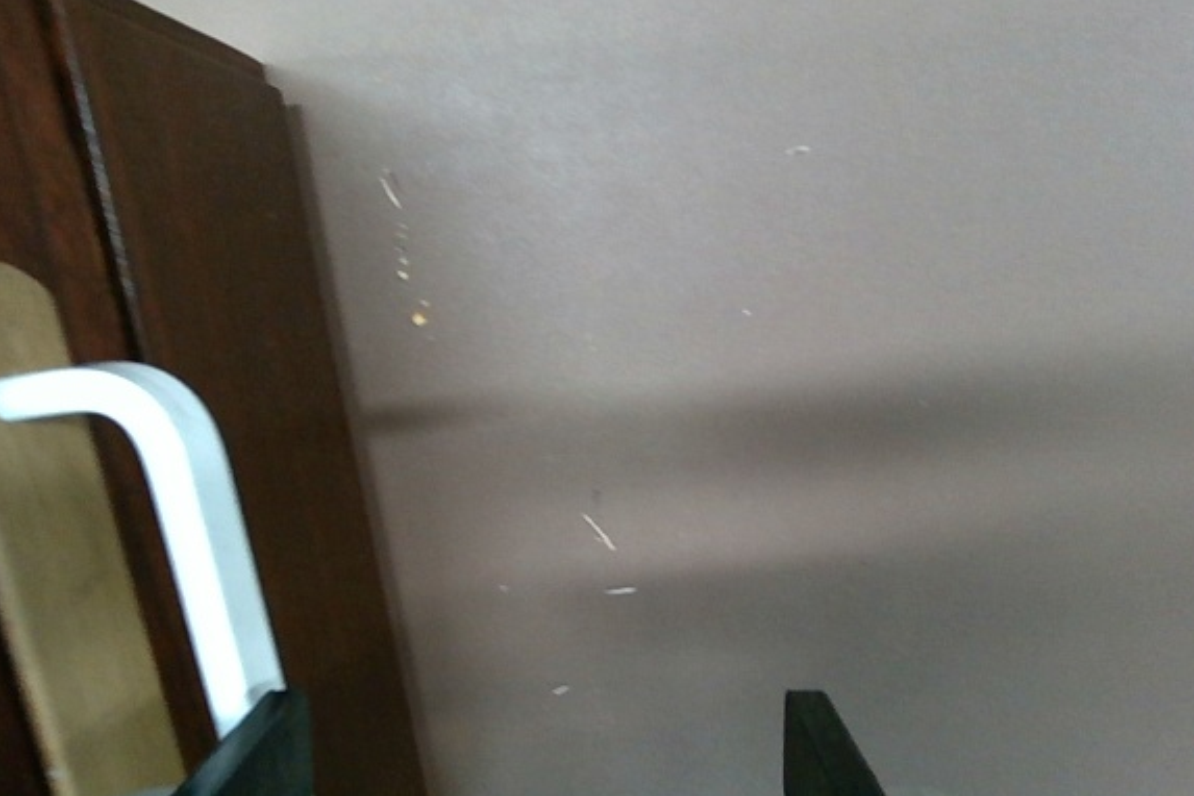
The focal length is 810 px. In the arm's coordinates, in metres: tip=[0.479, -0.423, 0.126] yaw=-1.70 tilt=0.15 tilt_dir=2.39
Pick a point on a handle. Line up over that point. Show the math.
Handle: pixel (192, 509)
Going straight down, the gripper lands at: (600, 503)
Offset right in the image ≈ -0.059 m
Offset up in the image ≈ 0.049 m
Image right, in the arm's axes = (cos(yaw), sin(yaw)) = (cos(-1.70), sin(-1.70)) = (-0.129, -0.992)
Image up, in the arm's axes = (-sin(yaw), cos(yaw)) = (0.992, -0.129)
Move = offset right * image right + offset up * image up = -0.059 * (-0.129, -0.992) + 0.049 * (0.992, -0.129) = (0.056, 0.052) m
New position = tip + move = (0.479, -0.423) + (0.056, 0.052) = (0.535, -0.371) m
Distance to move = sqrt(0.056^2 + 0.052^2) = 0.076 m
Lined up before moving (within 0.02 m)? 0.076 >= 0.02, so no
